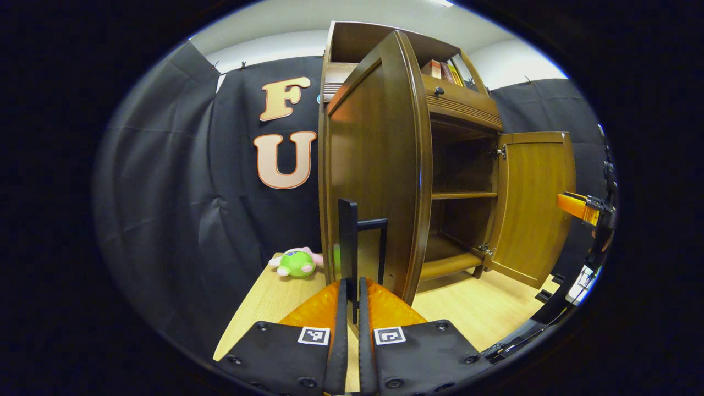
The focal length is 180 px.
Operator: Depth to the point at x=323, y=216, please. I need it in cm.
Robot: 35 centimeters.
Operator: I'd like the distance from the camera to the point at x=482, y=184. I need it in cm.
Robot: 48 centimeters.
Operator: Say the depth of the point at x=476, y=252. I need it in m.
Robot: 0.49 meters.
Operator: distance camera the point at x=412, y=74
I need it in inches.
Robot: 4 inches.
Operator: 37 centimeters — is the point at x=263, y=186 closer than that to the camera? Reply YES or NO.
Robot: NO.
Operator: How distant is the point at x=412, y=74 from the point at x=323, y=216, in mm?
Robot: 310 millimeters.
